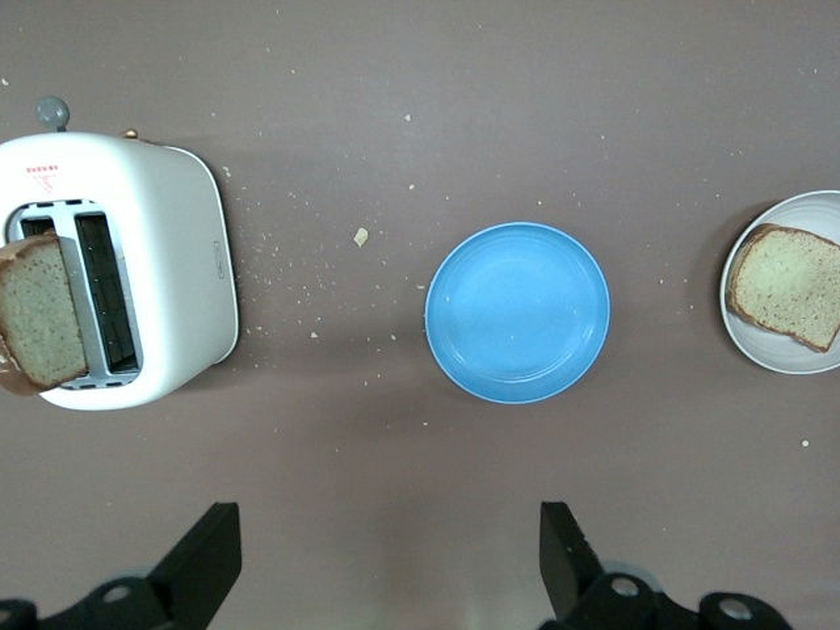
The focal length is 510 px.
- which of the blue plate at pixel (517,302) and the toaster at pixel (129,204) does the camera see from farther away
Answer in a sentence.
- My answer is the blue plate.
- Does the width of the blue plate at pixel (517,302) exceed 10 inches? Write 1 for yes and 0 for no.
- 0
